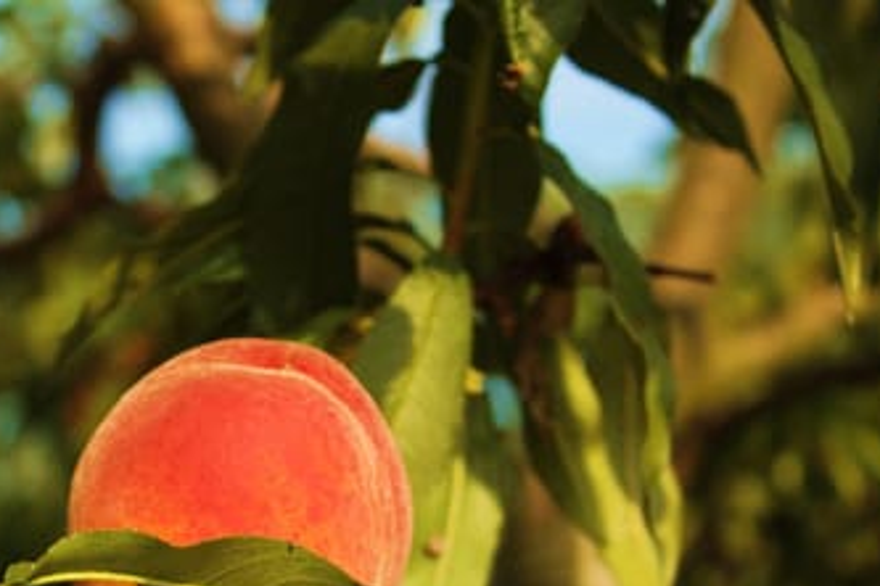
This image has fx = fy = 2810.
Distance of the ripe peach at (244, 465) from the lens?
24.4 inches

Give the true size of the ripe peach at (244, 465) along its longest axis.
2.9 inches

